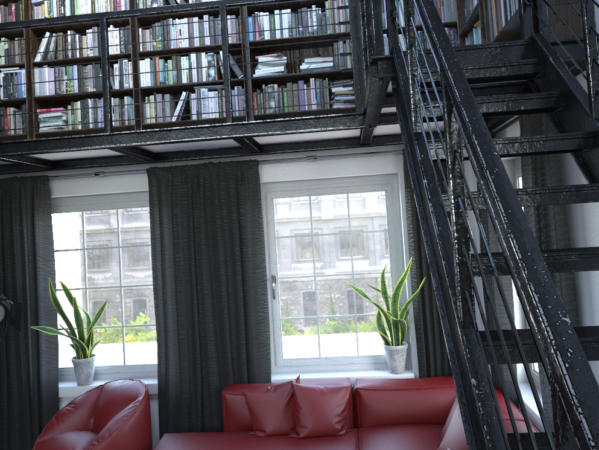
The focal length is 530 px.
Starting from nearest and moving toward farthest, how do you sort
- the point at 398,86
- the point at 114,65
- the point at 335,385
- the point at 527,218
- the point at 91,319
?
the point at 398,86, the point at 527,218, the point at 335,385, the point at 114,65, the point at 91,319

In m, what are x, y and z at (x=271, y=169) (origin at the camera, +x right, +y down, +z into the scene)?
(-0.23, -0.46, 4.40)

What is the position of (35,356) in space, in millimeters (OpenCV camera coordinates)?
(-2173, 1082, 4447)

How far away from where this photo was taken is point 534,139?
67.6 inches

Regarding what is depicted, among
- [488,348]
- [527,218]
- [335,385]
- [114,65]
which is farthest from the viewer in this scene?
[114,65]

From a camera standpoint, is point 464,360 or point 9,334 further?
point 9,334

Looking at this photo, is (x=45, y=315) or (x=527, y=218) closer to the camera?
(x=527, y=218)

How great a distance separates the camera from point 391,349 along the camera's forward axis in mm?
4252

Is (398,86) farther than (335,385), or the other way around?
(335,385)

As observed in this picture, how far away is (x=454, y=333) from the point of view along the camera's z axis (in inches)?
52.8

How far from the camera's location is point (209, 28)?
4.18 metres

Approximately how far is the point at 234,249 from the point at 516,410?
2289 millimetres

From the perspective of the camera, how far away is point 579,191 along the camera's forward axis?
154 centimetres

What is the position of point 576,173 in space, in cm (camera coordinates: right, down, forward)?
(131, -25, 253)

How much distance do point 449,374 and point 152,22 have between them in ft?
12.1

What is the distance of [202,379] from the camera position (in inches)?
172

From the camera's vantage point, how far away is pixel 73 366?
15.4ft

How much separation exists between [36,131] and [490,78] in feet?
11.9

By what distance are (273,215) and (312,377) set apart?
1350 millimetres

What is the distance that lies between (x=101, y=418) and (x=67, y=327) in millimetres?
1075

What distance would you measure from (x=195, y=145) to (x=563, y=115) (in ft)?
9.48

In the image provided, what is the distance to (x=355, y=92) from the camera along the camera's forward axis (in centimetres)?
341

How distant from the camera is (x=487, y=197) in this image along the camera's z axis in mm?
960
